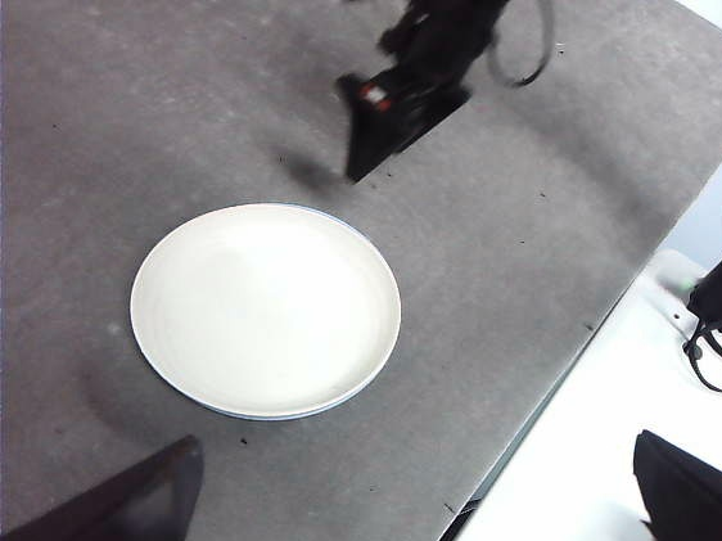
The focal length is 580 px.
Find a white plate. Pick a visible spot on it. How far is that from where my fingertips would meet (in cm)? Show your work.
Where the fingertips would meet: pixel (425, 449), depth ≈ 12.3 cm
White plate: pixel (266, 302), depth ≈ 48.2 cm
Ahead = object depth - fingertip depth = 48.2 - 12.3 = 35.9 cm
Right of the fingertips ≈ -12.8 cm
Down from the fingertips ≈ -3.5 cm
Distance = √(ahead² + right² + down²) = √(35.9² + (-12.8)² + (-3.5)²) = 38.3 cm
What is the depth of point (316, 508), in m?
0.413
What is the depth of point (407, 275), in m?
0.530
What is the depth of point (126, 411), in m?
0.420
